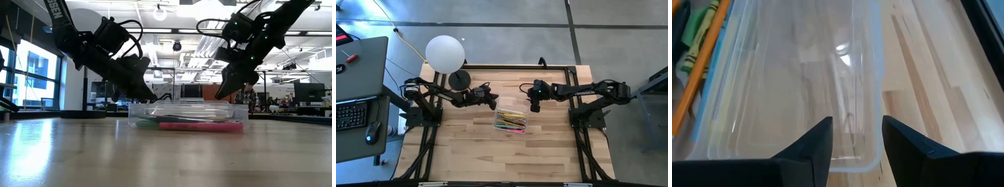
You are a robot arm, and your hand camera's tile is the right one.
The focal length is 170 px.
> What is the distance that the fingertips are from the orange pencil seen at column 695, row 82? In centimetres, please. Roughly is fine.
Something like 15 centimeters.
